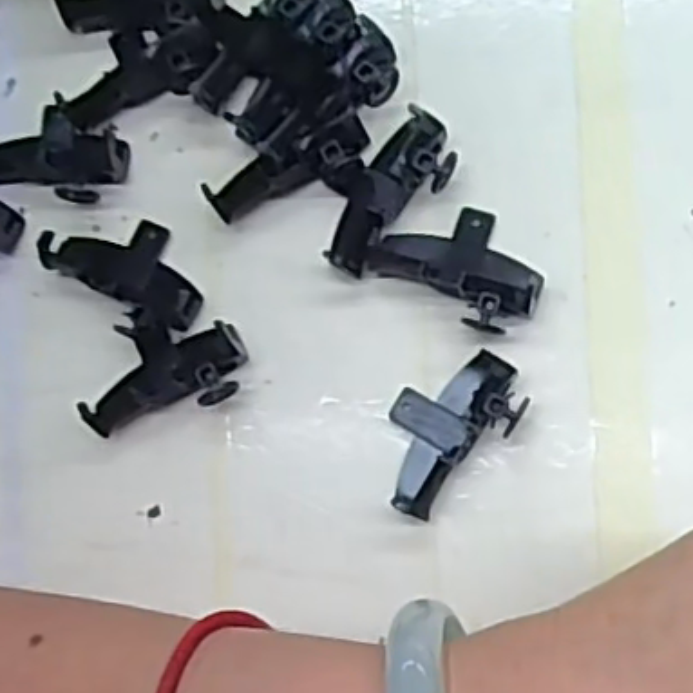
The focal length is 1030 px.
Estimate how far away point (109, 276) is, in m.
0.248
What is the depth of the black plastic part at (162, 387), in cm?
25.2
